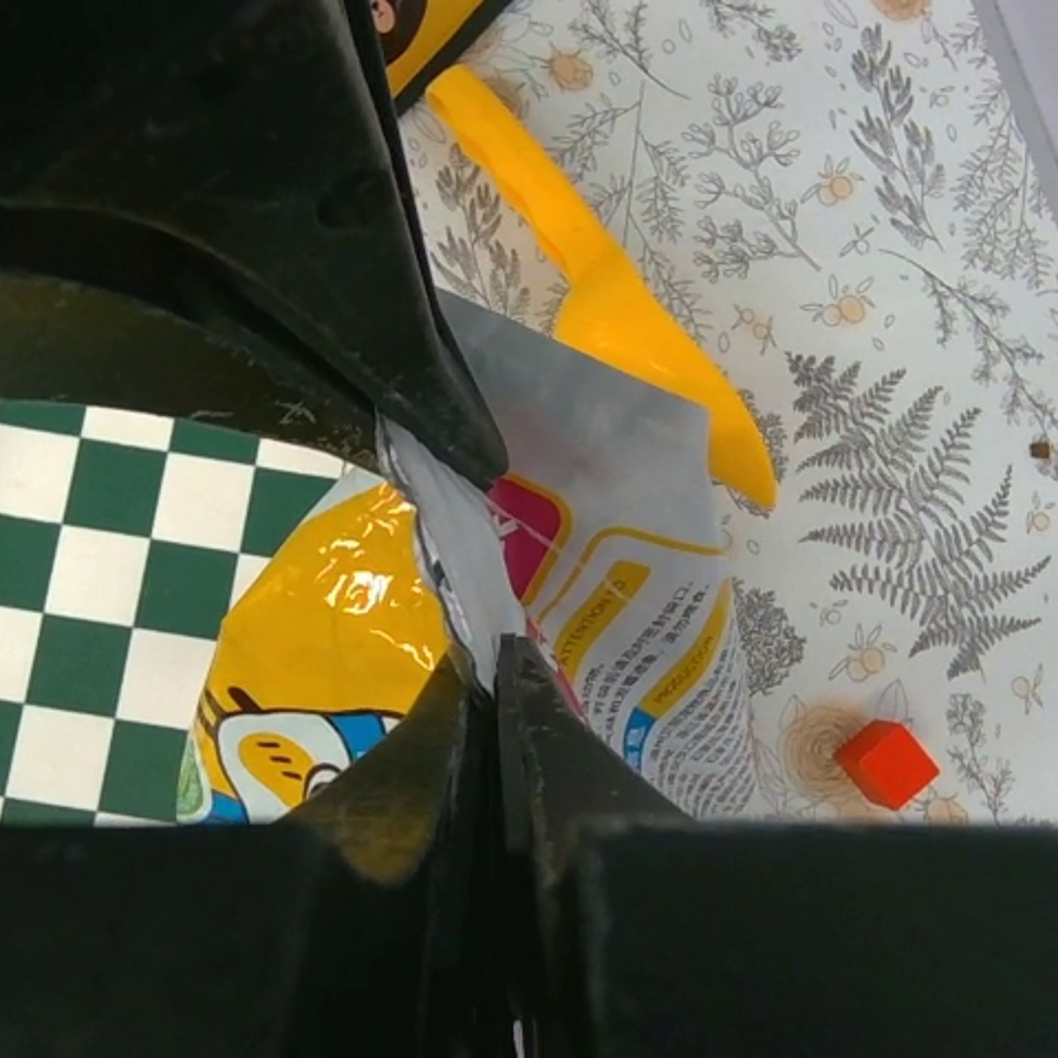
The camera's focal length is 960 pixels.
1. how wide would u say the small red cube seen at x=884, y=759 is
1.1 inches.
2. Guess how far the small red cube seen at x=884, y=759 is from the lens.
14.8 inches.
